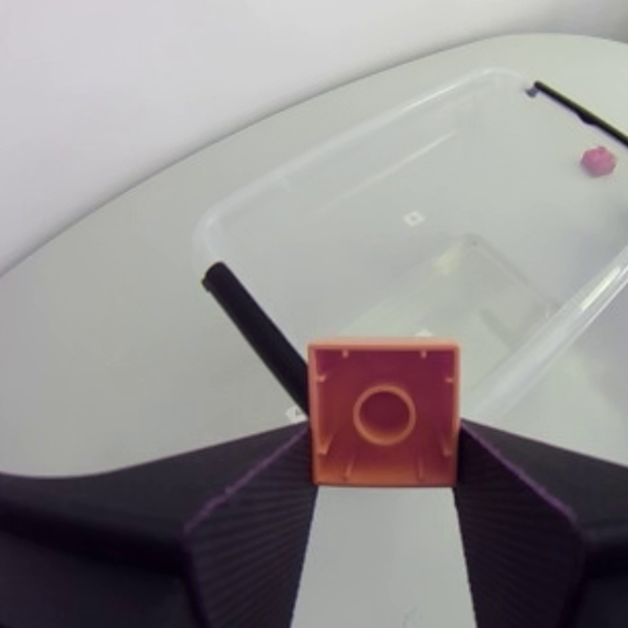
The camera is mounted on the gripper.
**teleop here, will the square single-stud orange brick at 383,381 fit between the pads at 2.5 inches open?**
Yes

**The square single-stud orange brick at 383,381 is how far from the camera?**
3.9 inches

